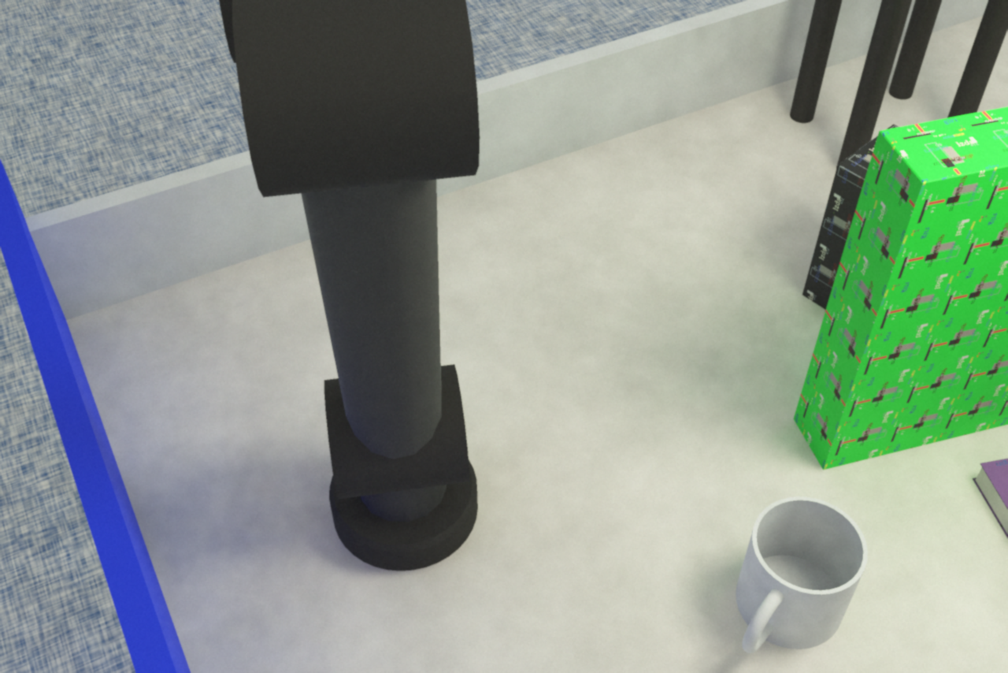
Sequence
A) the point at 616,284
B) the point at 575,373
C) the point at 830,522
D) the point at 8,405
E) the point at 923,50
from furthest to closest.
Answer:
the point at 8,405 > the point at 923,50 > the point at 616,284 > the point at 575,373 > the point at 830,522

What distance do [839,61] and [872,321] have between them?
630 millimetres

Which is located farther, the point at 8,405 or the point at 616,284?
the point at 8,405

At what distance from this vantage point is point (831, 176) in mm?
1210

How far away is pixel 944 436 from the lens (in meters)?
0.966

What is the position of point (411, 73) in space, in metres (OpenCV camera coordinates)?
(-0.038, -0.108, 0.470)

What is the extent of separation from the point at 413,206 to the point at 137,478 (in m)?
0.507

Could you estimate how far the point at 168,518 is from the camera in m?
0.920

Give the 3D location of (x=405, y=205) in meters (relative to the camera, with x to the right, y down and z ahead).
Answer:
(-0.047, -0.063, 0.545)

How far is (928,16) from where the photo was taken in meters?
1.225

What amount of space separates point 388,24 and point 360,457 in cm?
39.9

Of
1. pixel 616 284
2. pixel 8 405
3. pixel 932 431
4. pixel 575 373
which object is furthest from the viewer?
pixel 8 405

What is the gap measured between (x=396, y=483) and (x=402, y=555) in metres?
0.075

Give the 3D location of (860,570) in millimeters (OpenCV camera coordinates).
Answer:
(249, 163, 796)

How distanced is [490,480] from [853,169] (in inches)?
15.95

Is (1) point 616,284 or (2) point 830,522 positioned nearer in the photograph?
(2) point 830,522

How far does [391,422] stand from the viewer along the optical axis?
2.465ft

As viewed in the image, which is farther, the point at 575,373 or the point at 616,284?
the point at 616,284

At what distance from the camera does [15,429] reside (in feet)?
5.889

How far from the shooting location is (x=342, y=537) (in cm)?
88.8

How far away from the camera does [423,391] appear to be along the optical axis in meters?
0.732

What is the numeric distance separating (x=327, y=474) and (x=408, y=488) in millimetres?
140

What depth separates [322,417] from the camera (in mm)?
990
